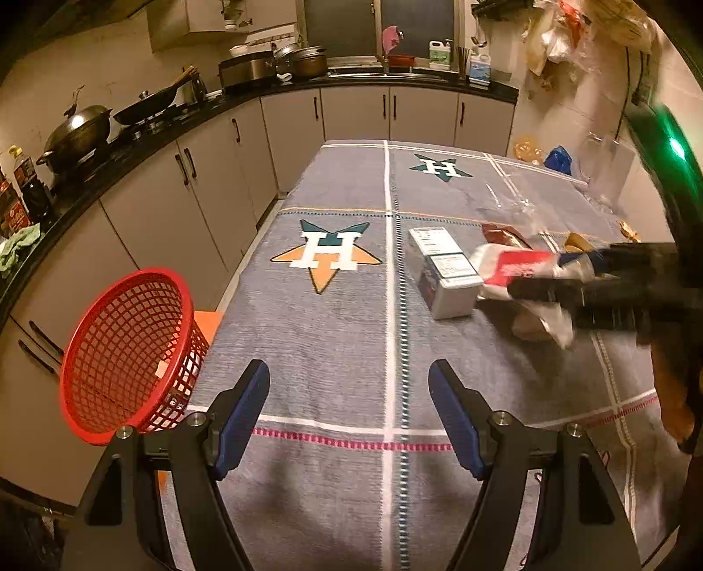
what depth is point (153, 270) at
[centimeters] Roughly 25.3 cm.
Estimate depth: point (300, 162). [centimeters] Roughly 154.6 cm.
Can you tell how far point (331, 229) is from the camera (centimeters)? Roughly 29.1 cm.
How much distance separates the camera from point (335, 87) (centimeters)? Roughly 116.9 cm.
